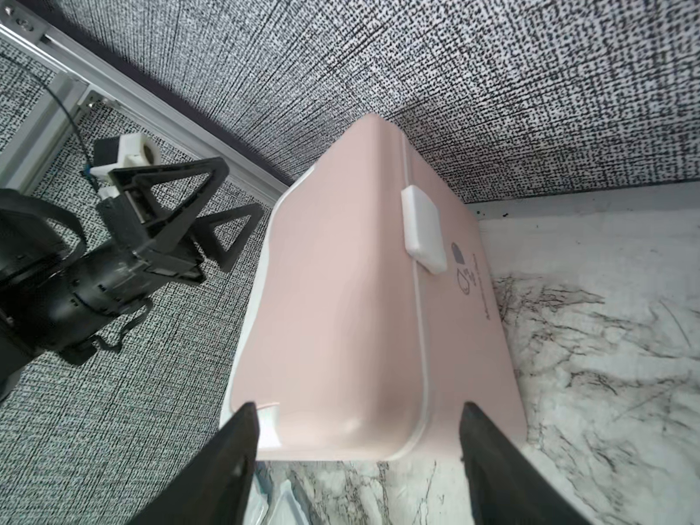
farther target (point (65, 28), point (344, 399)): point (65, 28)
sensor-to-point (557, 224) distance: 24.4 cm
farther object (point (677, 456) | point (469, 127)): point (469, 127)
